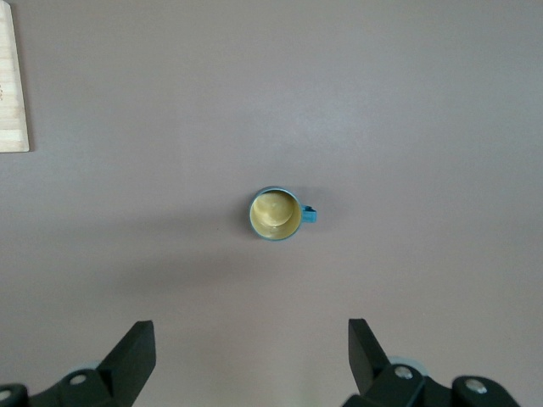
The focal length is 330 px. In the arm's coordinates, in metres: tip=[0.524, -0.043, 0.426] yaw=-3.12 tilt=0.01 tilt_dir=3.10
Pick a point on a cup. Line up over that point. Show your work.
Cup: pixel (277, 214)
Where the gripper would land: (263, 210)
Gap right in the picture ≈ 0.027 m
Gap up in the picture ≈ -0.009 m
Picture right, in the arm's axes = (cos(yaw), sin(yaw)) = (cos(-3.12), sin(-3.12)) = (-1.000, -0.022)
Picture up, in the arm's axes = (-sin(yaw), cos(yaw)) = (0.022, -1.000)
Move = gap right × picture right + gap up × picture up = 0.027 × (-1.000, -0.022) + (-0.009) × (0.022, -1.000) = (-0.027, 0.008) m
Target = tip + move = (0.524, -0.043) + (-0.027, 0.008) = (0.497, -0.035) m
Length of the move = √((-0.027)² + 0.008²) = 0.028 m
Lined up before the move (within 0.02 m)? 0.028 ≥ 0.02, so no
